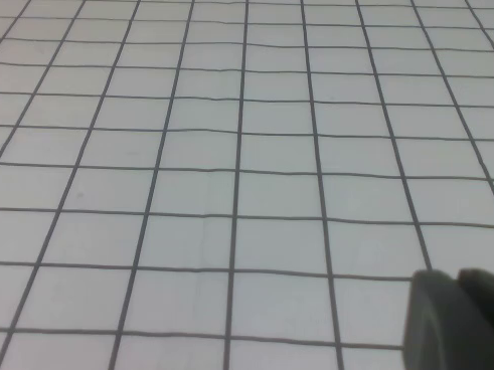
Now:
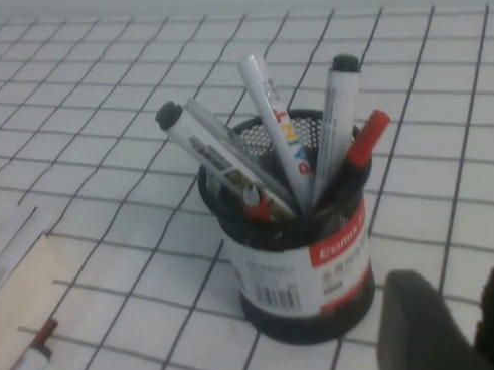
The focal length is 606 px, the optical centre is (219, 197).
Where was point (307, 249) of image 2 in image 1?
out of view
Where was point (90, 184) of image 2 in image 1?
out of view
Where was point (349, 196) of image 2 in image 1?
out of view
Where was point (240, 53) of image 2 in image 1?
out of view
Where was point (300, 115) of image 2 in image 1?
out of view
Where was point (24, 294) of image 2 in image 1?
out of view
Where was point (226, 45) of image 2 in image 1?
out of view
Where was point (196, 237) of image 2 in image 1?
out of view
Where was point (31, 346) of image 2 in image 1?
out of view
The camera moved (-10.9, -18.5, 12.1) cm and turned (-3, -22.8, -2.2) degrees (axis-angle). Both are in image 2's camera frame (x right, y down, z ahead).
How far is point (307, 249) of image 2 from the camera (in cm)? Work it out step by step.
In image 1: out of view, so can't triangulate
Estimated depth ~ 30.5 cm
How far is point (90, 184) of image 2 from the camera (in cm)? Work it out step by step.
In image 1: out of view, so can't triangulate
Estimated depth ~ 52.6 cm
